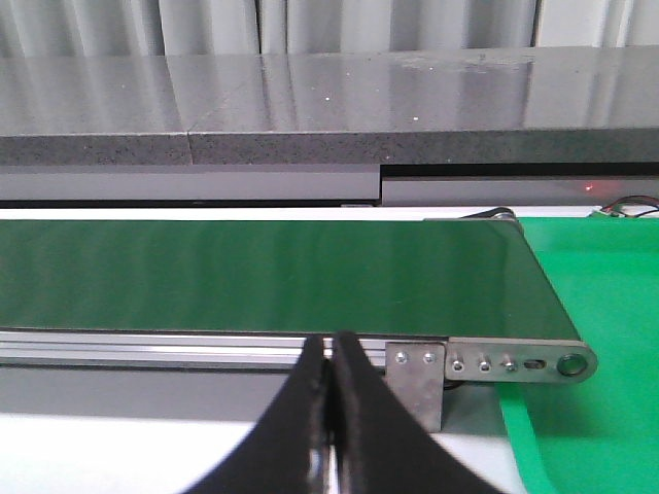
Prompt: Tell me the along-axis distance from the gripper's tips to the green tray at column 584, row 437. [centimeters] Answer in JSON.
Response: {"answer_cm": 15}

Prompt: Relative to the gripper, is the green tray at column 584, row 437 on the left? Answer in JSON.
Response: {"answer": false}

